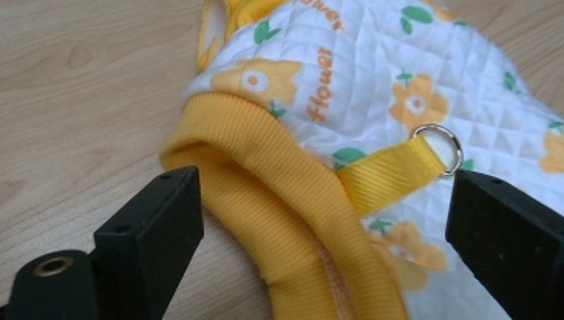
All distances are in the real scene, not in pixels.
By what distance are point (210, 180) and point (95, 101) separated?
3.17 inches

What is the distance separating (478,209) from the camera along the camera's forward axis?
3.15 inches

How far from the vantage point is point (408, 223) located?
11.5 centimetres

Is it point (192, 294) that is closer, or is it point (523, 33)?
point (192, 294)

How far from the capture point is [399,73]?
0.15 metres

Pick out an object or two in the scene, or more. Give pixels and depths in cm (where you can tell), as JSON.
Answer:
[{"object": "small metal ring", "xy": [439, 147]}, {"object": "yellow webbing strap", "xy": [385, 175], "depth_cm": 11.9}]

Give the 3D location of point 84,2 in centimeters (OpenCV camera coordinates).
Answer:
(-10.8, -8.6, 18.7)

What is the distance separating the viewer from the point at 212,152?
0.358 ft

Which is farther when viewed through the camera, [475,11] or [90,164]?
[475,11]

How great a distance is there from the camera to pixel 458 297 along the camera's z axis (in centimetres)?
9.8

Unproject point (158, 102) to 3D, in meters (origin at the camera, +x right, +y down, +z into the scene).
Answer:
(-0.058, -0.027, 0.161)

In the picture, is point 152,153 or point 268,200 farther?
point 152,153

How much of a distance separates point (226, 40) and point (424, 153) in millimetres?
108

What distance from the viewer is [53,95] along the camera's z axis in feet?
0.52

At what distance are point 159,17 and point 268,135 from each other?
0.382 ft

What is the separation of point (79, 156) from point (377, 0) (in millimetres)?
147

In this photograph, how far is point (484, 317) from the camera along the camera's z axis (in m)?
0.09

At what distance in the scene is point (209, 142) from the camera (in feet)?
0.37
